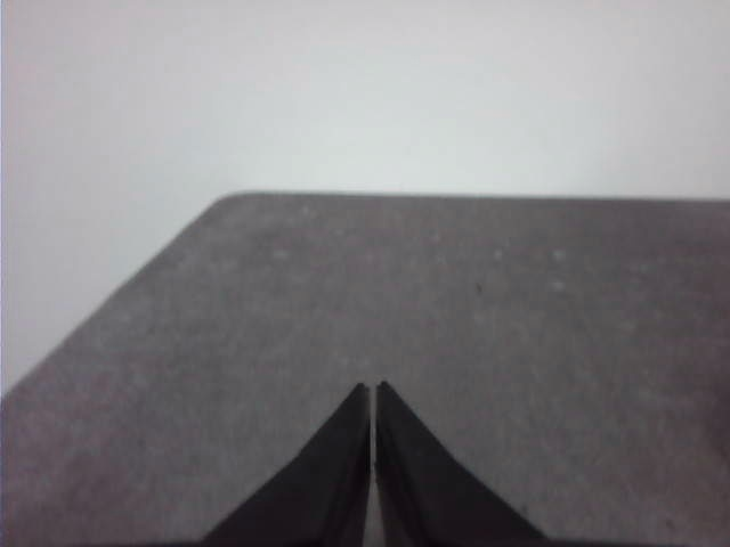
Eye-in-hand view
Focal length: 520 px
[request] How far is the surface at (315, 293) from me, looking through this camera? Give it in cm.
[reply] I'd say 48.1 cm.
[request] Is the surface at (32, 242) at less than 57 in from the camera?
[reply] yes
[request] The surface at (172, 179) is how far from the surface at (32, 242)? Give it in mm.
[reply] Close to 247 mm.
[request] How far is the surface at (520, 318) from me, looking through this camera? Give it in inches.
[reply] I'd say 17.4 in.
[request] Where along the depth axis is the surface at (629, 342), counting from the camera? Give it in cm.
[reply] Approximately 40.9 cm.
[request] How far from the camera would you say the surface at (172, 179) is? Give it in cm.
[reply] 73.3 cm, roughly.
